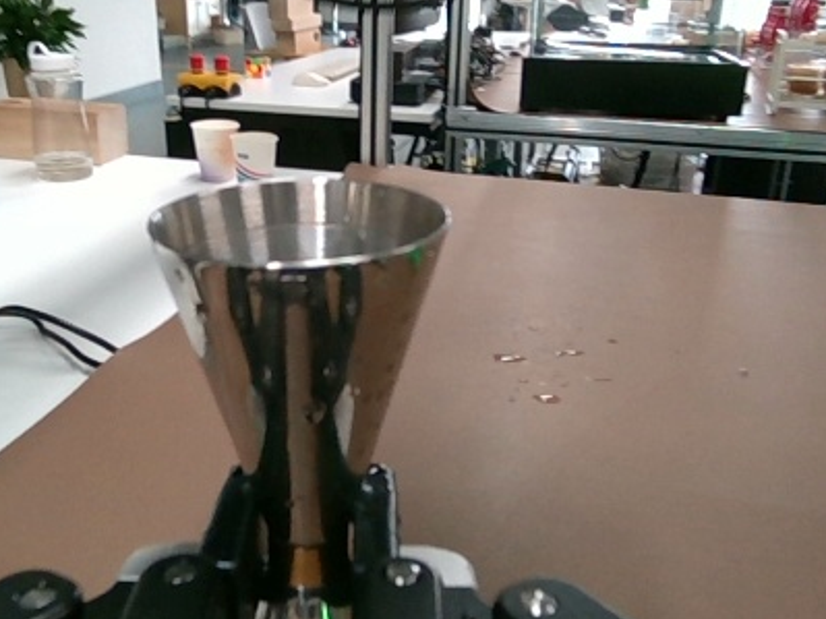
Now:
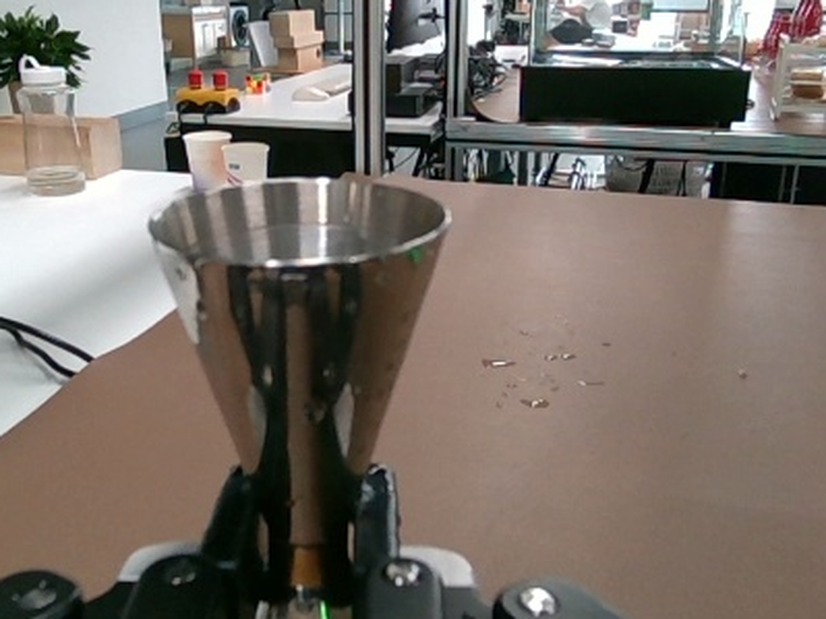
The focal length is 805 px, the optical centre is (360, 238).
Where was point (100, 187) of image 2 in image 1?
[107, 172]
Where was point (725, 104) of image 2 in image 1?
[722, 99]
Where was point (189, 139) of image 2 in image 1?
[197, 127]
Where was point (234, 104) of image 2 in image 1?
[236, 89]
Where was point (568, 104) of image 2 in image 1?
[567, 96]
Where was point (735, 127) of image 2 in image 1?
[732, 121]
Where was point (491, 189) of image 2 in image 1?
[494, 182]
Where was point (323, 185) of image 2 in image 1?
moved
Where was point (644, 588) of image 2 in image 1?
[654, 578]
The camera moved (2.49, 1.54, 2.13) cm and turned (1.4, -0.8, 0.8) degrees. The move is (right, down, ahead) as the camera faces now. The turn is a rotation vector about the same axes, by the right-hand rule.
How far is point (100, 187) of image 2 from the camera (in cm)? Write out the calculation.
Match in image 1: (107, 172)
Lens distortion: small
Without the rotation = (107, 172) rotated by (-1.4, 0.8, -0.8) degrees = (119, 195)
Parallax in x = 119 - 100 = 19 px
Pixels from centre = 119 - 360 = -241 px
Depth = (focal length * move right - pixels from centre * move ahead) / parallax = (805 * 2.49 - (-241) * 2.13) / 19 = (2004.45 - (-513.33)) / 19 = 2517.78 / 19 = 132.5 cm
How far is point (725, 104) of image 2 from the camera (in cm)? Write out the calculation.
Match in image 1: (722, 99)
Lens distortion: small
Without the rotation = (722, 99) rotated by (-1.4, 0.8, -0.8) degrees = (732, 113)
Parallax in y = 113 - 104 = 9 px, too small to triangulate
Estimated depth: about 171.9 cm
